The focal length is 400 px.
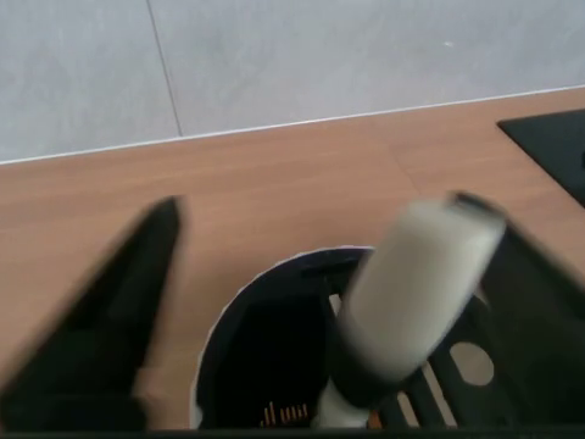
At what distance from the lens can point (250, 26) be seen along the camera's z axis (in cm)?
57.3

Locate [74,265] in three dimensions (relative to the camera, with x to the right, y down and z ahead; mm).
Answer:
(-249, 52, 449)

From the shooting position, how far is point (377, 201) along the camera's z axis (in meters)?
0.55

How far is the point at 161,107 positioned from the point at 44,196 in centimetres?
21.8

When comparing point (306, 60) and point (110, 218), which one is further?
point (306, 60)

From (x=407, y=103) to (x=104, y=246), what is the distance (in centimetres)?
57.5

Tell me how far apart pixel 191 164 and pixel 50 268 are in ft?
0.78

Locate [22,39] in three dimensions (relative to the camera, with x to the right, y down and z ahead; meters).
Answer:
(-0.354, -0.236, 0.515)

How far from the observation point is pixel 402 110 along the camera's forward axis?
74.2 centimetres

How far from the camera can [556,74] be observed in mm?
778

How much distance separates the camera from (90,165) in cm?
58.3

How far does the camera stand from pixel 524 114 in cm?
71.3

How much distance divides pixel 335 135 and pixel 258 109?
137 mm

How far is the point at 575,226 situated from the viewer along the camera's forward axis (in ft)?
1.30

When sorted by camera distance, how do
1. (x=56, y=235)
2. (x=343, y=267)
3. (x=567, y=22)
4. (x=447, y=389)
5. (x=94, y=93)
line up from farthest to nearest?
(x=567, y=22) > (x=94, y=93) > (x=56, y=235) > (x=343, y=267) > (x=447, y=389)

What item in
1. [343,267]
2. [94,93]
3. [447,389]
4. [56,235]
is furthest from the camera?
[94,93]

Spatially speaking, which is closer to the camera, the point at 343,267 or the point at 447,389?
the point at 447,389

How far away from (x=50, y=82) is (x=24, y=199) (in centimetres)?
17.3

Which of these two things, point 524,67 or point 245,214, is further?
point 524,67

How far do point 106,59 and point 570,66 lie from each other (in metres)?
0.83

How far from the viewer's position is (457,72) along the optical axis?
2.375 ft

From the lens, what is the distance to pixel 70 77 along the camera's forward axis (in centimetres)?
56.4

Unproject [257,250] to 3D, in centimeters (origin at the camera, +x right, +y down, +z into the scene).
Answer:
(-4.1, 3.7, 47.3)
